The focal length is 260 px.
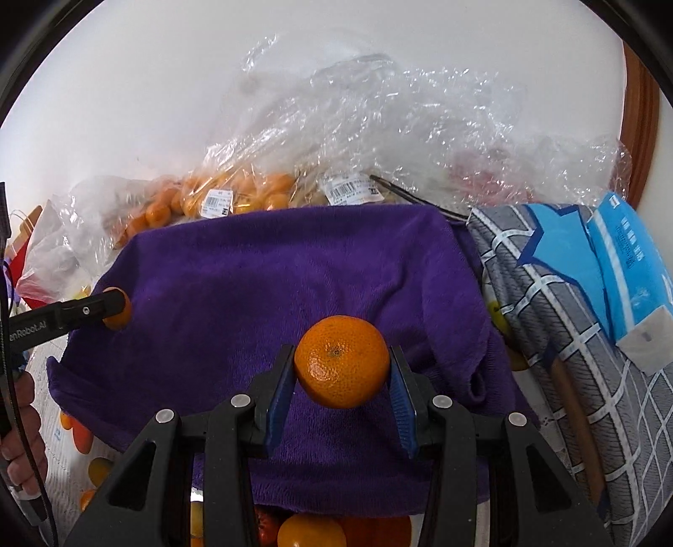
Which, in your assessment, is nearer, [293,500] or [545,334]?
[293,500]

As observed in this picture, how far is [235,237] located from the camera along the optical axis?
22.7cm

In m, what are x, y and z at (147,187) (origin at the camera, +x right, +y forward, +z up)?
(-0.282, 0.278, 0.144)

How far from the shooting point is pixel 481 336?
12.0 cm

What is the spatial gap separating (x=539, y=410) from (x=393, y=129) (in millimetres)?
300

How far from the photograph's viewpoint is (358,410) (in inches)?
5.10

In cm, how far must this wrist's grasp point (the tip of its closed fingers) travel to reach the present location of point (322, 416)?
3.7

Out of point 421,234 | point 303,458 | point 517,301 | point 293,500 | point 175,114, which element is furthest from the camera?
point 175,114

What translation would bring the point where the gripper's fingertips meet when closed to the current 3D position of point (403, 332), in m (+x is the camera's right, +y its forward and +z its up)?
(0.039, 0.032, 0.007)

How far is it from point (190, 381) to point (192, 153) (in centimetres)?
34.7

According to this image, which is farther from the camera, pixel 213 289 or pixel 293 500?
pixel 213 289

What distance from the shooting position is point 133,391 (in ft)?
0.46

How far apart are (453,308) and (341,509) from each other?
0.401 feet

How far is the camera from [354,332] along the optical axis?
0.353ft

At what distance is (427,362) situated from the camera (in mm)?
142

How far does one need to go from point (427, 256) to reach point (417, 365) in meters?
0.08

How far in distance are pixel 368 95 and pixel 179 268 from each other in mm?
284

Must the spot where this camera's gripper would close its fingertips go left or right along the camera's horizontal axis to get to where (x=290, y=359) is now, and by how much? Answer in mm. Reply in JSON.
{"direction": "left", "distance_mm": 22}

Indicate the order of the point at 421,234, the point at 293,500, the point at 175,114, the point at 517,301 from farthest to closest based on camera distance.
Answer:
1. the point at 175,114
2. the point at 421,234
3. the point at 517,301
4. the point at 293,500

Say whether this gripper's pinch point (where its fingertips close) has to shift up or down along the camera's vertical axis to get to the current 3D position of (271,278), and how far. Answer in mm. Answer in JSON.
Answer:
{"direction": "up", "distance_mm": 43}

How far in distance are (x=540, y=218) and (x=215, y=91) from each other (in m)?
0.42

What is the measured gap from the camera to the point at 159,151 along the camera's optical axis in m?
0.32

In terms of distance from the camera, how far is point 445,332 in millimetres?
140

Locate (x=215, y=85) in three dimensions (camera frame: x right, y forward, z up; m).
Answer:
(-0.175, 0.247, 0.280)

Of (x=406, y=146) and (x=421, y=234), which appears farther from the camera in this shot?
(x=406, y=146)

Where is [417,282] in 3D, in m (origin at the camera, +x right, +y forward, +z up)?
(0.055, 0.181, 0.003)

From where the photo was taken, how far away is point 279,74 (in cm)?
24.2
